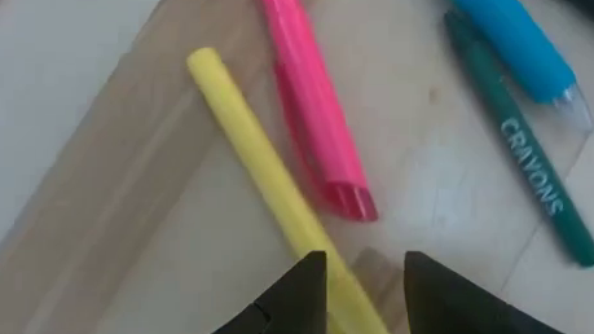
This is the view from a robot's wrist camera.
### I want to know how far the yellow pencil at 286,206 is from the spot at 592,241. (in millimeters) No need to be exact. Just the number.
93

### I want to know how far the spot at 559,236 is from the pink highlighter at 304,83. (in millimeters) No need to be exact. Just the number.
91

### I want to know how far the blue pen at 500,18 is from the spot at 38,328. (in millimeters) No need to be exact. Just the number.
158

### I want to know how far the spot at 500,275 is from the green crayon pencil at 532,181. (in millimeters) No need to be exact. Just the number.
30

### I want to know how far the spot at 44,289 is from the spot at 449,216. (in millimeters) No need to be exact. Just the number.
119

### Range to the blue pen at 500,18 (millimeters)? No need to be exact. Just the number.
120

